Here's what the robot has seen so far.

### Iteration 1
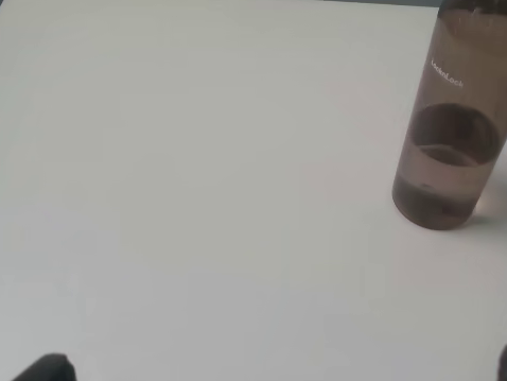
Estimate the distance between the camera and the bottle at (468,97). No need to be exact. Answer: 0.38 m from the camera.

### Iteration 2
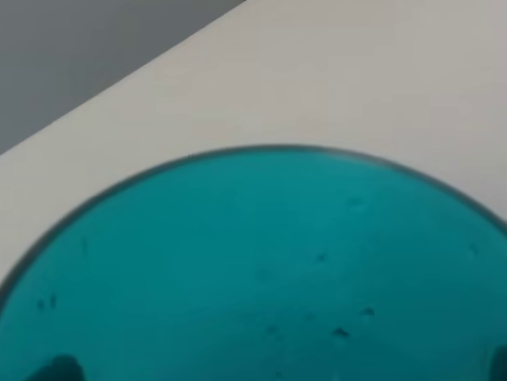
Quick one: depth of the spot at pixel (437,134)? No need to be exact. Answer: The camera is 0.25 m from the spot at pixel (437,134).

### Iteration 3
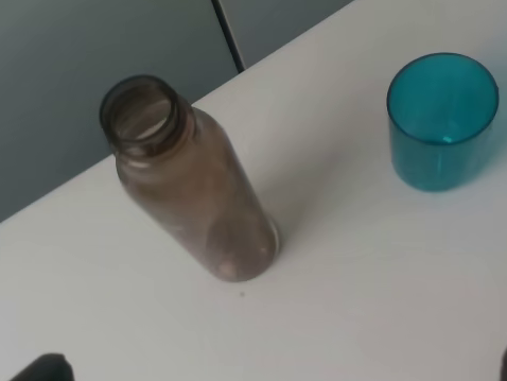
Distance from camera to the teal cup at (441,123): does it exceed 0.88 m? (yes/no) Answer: No
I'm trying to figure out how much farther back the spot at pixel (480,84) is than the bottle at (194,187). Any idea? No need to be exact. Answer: About 0.09 m further away.
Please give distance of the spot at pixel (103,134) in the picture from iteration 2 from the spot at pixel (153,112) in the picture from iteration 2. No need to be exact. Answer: Straight line: 0.02 m.
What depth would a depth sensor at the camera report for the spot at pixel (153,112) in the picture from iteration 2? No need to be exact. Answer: Close to 0.26 m.
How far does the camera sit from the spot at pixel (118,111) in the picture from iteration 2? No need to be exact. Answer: Somewhere near 0.26 m.
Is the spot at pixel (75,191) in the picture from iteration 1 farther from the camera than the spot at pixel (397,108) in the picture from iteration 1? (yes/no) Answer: No
